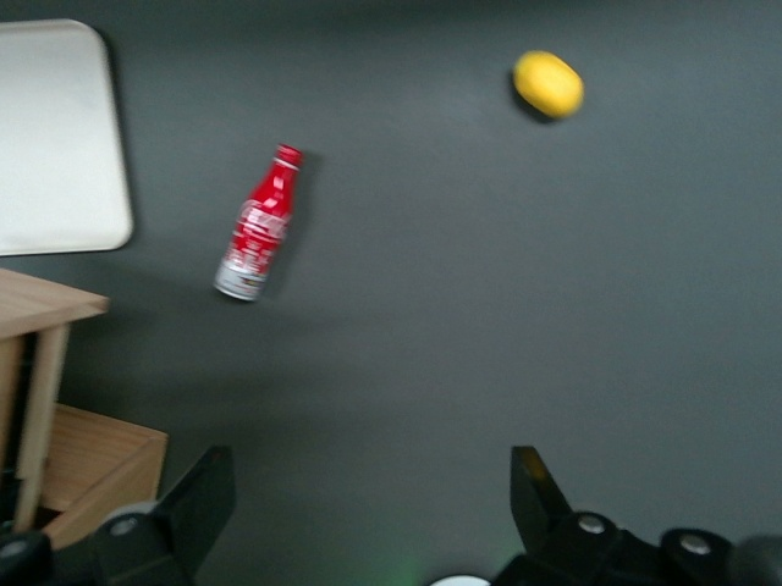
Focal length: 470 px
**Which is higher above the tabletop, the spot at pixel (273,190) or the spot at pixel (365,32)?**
spot at pixel (273,190)

